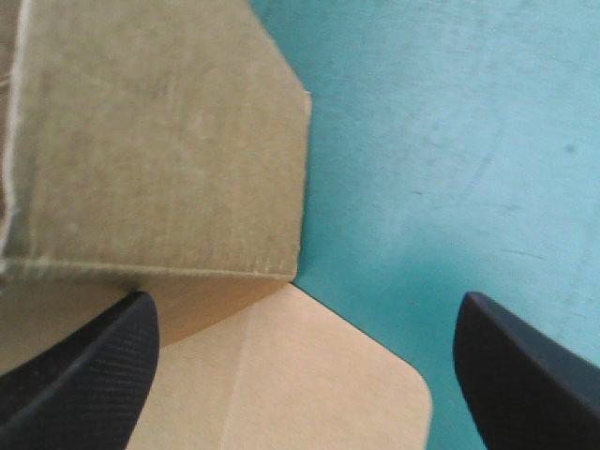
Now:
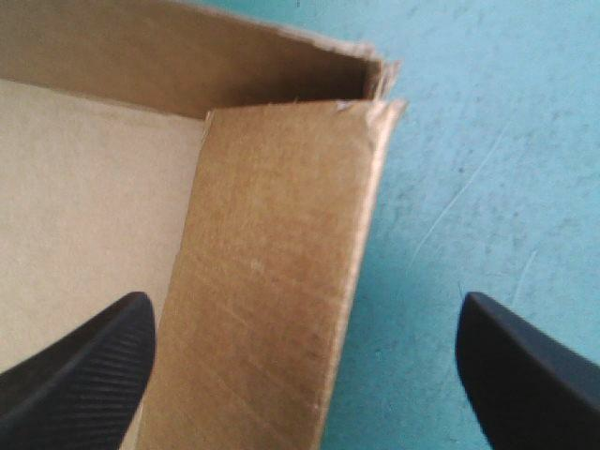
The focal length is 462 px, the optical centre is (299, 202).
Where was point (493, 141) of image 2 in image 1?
out of view
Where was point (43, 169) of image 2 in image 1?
out of view
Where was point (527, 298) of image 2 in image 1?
[496, 74]
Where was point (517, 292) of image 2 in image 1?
[488, 70]
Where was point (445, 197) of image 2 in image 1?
out of view
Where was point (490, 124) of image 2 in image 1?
out of view
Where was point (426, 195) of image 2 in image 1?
out of view
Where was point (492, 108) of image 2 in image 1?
out of view
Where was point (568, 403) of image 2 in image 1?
on the gripper
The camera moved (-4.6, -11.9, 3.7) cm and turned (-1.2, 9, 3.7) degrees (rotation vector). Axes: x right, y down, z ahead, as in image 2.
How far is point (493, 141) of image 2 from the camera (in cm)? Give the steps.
Same point in image 1: out of view, so can't triangulate
Depth ~ 21.6 cm
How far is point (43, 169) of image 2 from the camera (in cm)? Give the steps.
Same point in image 1: out of view, so can't triangulate
Depth ~ 23.9 cm
